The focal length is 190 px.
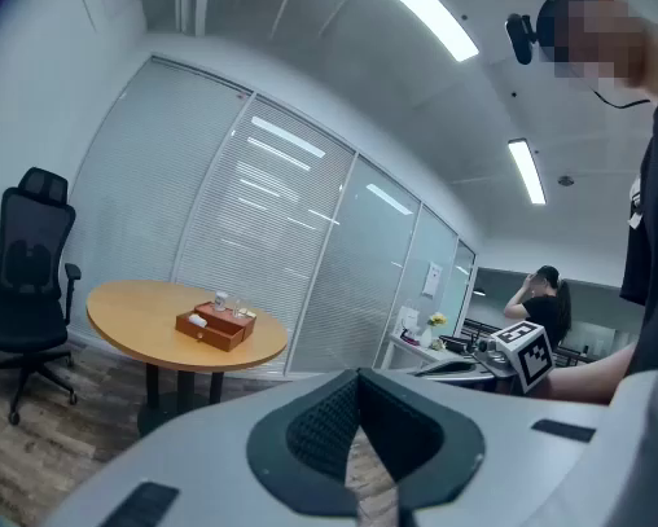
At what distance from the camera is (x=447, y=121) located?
202.5 centimetres

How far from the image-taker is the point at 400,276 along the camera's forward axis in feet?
7.20

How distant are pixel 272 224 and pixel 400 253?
1.43 m

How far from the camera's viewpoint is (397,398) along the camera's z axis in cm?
7.6

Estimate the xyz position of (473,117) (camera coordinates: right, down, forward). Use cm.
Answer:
(174.8, -187.2, 172.0)

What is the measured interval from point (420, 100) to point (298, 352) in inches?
128.08

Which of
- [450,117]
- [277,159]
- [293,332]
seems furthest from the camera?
[450,117]

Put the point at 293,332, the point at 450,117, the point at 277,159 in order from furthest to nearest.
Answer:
the point at 450,117 > the point at 293,332 > the point at 277,159

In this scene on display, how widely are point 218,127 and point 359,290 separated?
192.0 centimetres

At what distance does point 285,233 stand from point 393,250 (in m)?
1.19

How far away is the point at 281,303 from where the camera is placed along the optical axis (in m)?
1.64

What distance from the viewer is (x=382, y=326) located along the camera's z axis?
214.3 cm

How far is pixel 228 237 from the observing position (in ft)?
4.67

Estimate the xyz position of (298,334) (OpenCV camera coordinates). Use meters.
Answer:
(-0.284, 0.646, 1.721)

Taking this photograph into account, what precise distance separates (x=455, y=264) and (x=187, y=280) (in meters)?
3.38

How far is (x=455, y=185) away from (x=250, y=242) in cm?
295.6

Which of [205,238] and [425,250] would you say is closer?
[205,238]

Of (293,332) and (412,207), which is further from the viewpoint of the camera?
(412,207)

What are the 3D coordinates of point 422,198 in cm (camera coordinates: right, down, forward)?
(116.7, -82.8, 222.3)

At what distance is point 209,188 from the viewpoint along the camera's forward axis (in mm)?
1322

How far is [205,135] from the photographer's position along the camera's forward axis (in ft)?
4.09

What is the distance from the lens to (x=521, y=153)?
1.20 metres

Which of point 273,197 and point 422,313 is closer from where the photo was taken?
point 273,197
